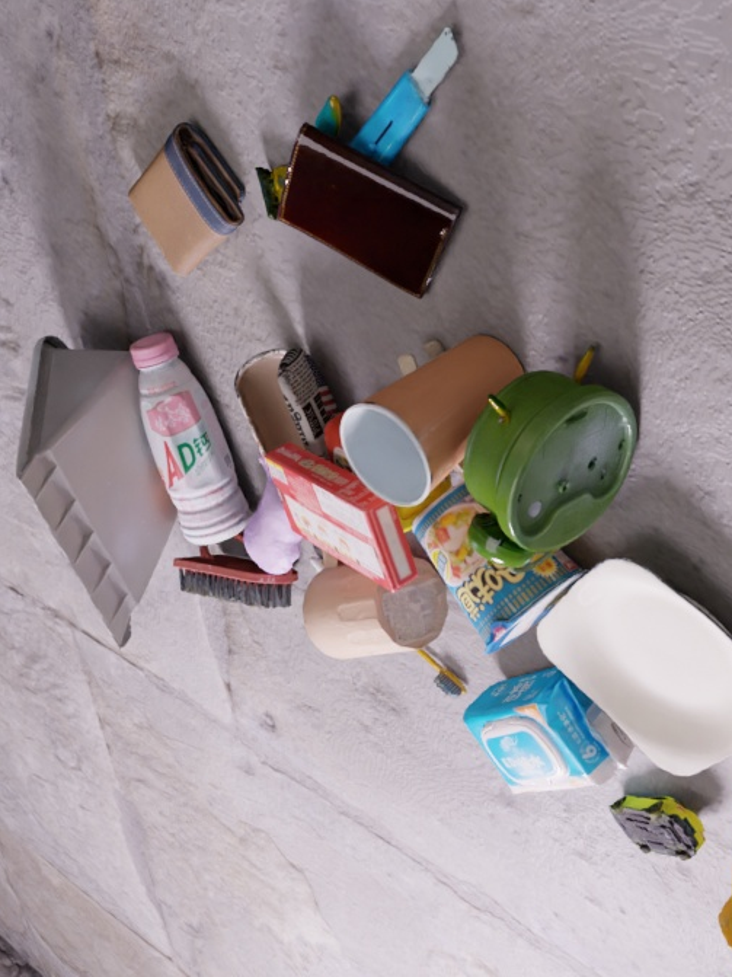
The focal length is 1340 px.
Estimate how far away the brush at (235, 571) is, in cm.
129.8
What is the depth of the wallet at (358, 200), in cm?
92.0
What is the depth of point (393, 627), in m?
1.21
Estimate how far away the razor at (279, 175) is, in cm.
94.0
